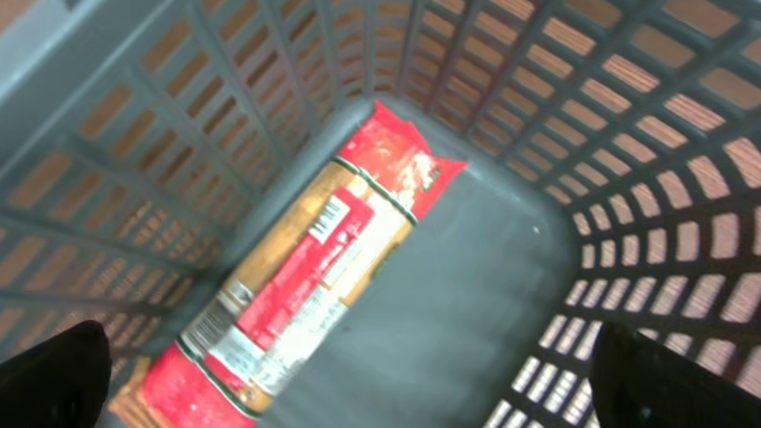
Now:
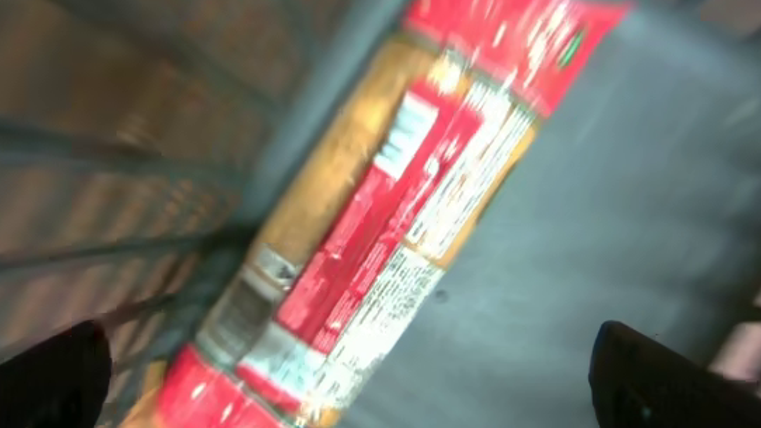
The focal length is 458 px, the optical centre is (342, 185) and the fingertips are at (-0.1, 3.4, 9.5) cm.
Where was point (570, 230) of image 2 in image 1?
[431, 294]
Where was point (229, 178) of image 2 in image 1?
[219, 234]
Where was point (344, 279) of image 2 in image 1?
[282, 302]
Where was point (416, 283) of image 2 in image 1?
[328, 312]
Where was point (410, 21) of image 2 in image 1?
[342, 154]
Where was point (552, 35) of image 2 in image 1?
[419, 171]
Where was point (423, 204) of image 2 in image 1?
[336, 260]
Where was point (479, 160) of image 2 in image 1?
[373, 238]
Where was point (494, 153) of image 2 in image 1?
[382, 235]
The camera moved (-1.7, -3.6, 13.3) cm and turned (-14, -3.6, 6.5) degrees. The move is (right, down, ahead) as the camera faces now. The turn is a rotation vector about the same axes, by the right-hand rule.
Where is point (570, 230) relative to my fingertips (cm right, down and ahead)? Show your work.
Match in image 1: (431, 294)
Lens distortion: small
Corrected for the turn = (431, 294) rotated by (14, 3.6, -6.5) degrees = (464, 169)
Shift in x = 464 - 570 = -106 px
Pixels from centre = 464 - 342 = 122 px
Depth = (focal length · move right - pixels from centre · move ahead) / shift = (458 · (-1.7) - 122 · 13.3) / (-106) = (-778.6 - 1622.6) / (-106) = -2401.2 / (-106) = 22.7 cm
Right of the camera ≈ 11.5 cm
Down from the camera ≈ 2.3 cm
Offset = (right, down, depth) - fingertips = (11.5, 2.3, 22.7) - (-0.1, 3.4, 9.5) = (11.6, -1.1, 13.2) cm
Would the fingertips close on that exact spot? no
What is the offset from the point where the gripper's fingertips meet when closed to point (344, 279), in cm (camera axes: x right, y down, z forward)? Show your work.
Match in image 1: (282, 302)
Lens distortion: small
Corrected for the turn = (282, 302) rotated by (14, 3.6, -6.5) degrees = (319, 192)
Shift in y = 192 - 279 = -87 px
Pixels from centre = 192 - 185 = 7 px
Depth = (focal length · move down - pixels from centre · move ahead) / shift = (458 · (-3.6) - 7 · 13.3) / (-87) = (-1648.8 - 93.1) / (-87) = -1741.9 / (-87) = 20.0 cm
Right of the camera = (x - centre x) · depth / focal length = (344 - 342) · 20.0 / 458 = 0.1 cm
Down from the camera = (y - centre y) · depth / focal length = (279 - 185) · 20.0 / 458 = 4.1 cm
Offset = (right, down, depth) - fingertips = (0.1, 4.1, 20.0) - (-0.1, 3.4, 9.5) = (0.2, 0.7, 10.5) cm
Would the fingertips close on that exact spot? no
